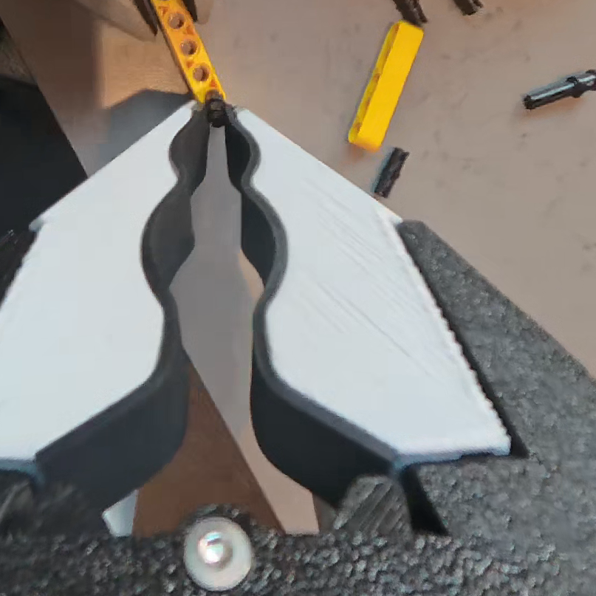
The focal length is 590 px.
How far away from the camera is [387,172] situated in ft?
0.605

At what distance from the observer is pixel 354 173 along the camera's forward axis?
0.186m

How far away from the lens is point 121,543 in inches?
2.22

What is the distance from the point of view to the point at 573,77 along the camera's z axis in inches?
7.62

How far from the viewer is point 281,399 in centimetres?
7.5

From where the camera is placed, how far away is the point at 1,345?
74 mm

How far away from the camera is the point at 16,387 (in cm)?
7.0

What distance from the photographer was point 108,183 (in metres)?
0.101

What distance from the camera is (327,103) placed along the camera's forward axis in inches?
6.96
